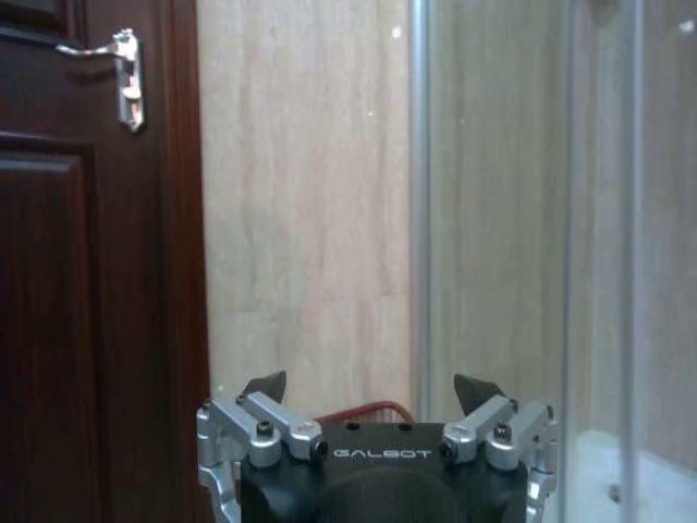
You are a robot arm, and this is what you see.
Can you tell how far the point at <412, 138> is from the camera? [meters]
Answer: Around 0.894 meters
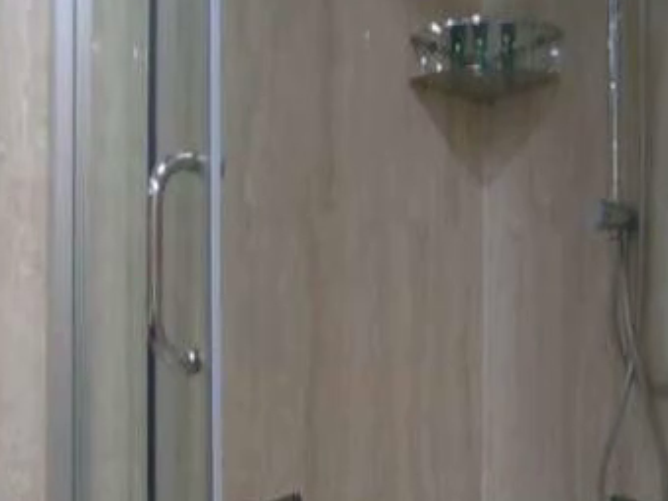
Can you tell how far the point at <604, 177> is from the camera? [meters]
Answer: Around 1.160 meters
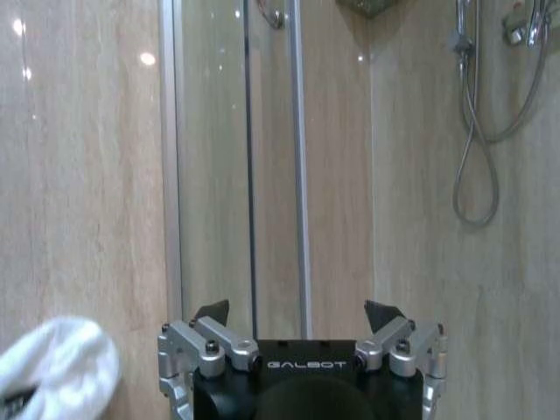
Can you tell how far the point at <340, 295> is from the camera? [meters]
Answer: Around 1.112 meters
